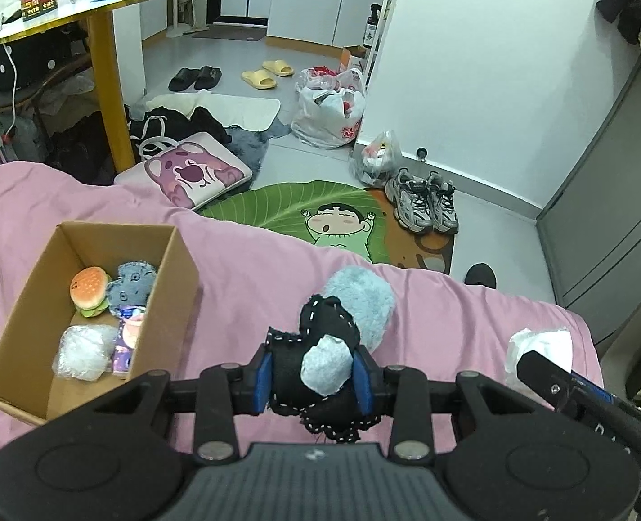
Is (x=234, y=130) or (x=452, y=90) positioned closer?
(x=452, y=90)

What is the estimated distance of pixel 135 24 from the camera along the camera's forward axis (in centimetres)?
110.4

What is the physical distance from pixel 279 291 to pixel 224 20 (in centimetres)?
301.3

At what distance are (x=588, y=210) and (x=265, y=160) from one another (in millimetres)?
1290

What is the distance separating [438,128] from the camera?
1171 mm

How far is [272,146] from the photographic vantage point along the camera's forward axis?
1298 mm

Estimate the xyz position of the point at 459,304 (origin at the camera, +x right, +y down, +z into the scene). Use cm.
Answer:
(17.7, 5.4, 40.0)

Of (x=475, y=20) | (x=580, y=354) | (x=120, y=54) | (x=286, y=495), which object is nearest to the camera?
(x=286, y=495)

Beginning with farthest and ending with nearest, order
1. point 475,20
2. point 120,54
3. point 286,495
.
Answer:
point 120,54 > point 475,20 > point 286,495

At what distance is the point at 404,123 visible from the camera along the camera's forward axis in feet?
3.907

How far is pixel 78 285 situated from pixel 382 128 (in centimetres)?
119.6

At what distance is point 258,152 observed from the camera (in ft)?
4.072

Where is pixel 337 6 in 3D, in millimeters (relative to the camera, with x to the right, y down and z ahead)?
(120, -1693, 1765)

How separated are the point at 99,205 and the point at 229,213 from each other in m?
0.638

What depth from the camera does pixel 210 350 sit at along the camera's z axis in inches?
12.78

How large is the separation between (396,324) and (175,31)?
2946 mm

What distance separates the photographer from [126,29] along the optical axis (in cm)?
106.9

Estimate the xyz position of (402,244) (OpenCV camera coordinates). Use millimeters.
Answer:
(270, -54, 1087)

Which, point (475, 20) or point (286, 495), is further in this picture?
point (475, 20)

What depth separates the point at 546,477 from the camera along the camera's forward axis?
0.135 ft

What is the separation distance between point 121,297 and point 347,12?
2290 millimetres

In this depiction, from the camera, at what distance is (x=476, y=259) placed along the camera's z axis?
112.5cm

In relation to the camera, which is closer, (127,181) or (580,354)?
(580,354)
